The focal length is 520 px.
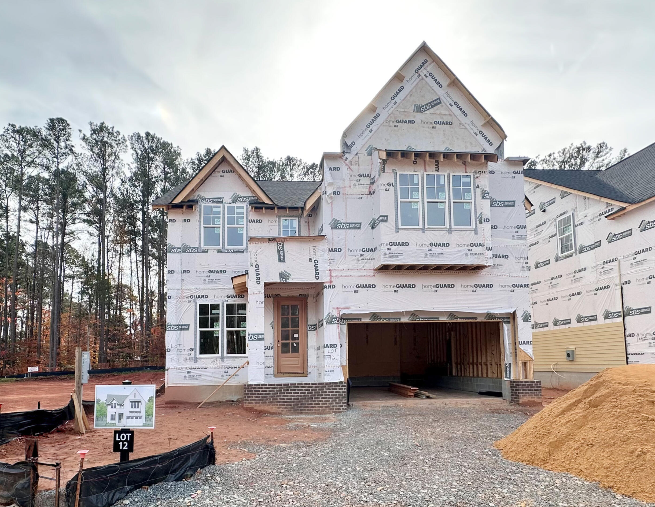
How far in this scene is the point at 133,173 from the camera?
3476cm

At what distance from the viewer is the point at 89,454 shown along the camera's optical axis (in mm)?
8711

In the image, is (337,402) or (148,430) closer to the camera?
(148,430)

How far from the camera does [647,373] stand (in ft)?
27.7

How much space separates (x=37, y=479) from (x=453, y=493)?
15.9ft

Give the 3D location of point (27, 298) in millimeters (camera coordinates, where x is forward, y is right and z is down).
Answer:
(36408, -20108, 3054)

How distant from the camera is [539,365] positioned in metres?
22.0

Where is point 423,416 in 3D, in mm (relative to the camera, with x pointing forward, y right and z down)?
(12993, 2411, 4073)

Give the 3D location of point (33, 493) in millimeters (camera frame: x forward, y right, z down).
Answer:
(6110, -3316, 2710)

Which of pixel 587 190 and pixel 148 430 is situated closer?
pixel 148 430

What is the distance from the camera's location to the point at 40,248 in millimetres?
36268

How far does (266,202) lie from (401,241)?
5.42 metres

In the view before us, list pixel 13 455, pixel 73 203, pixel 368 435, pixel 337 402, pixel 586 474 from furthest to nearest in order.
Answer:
pixel 73 203 → pixel 337 402 → pixel 368 435 → pixel 13 455 → pixel 586 474

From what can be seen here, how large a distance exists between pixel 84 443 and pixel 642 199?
16551mm

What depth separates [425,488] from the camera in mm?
6650

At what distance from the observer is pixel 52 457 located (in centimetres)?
849

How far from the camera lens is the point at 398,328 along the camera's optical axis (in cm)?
2369

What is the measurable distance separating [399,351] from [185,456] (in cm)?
1716

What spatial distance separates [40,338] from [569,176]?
3224 centimetres

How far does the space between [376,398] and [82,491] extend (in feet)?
39.0

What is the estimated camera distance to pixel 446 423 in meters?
11.9

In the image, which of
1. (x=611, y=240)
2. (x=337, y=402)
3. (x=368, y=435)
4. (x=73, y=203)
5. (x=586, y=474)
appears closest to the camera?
(x=586, y=474)

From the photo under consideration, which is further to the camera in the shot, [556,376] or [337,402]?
[556,376]
